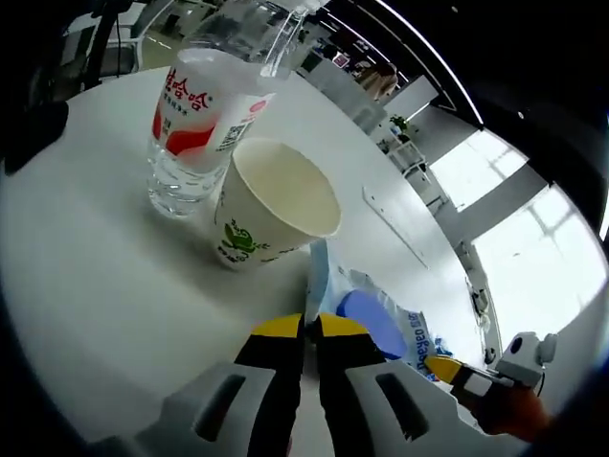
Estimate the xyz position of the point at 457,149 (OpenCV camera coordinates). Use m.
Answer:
(3.246, -1.676, 3.168)

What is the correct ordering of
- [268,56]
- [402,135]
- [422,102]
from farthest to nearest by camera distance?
[422,102] > [402,135] > [268,56]

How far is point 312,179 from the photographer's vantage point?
13.3 centimetres

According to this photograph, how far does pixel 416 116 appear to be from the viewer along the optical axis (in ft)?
15.132

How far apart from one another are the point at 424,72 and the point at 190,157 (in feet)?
20.294

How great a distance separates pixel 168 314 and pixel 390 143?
3606 millimetres

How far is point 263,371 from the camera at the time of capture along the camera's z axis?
63mm

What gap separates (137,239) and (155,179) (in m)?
0.043

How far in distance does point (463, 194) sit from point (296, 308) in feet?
12.205

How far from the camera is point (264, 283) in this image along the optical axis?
15.8cm

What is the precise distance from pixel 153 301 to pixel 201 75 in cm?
12.5

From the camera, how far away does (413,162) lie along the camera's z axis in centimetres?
280.5

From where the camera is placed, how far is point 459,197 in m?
2.675

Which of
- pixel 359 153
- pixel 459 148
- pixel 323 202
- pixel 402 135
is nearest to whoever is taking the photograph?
pixel 323 202

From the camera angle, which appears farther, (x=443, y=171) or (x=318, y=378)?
(x=443, y=171)

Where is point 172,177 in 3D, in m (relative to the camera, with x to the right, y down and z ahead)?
(-0.076, -0.029, 0.096)

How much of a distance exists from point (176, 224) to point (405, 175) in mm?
3431

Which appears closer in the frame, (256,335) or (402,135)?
(256,335)

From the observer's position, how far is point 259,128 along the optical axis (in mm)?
268

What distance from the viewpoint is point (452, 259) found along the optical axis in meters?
0.904

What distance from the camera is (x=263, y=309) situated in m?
0.145

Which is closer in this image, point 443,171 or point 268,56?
point 268,56

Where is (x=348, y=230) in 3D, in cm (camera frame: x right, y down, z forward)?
(6.1, 0.3, 28.1)
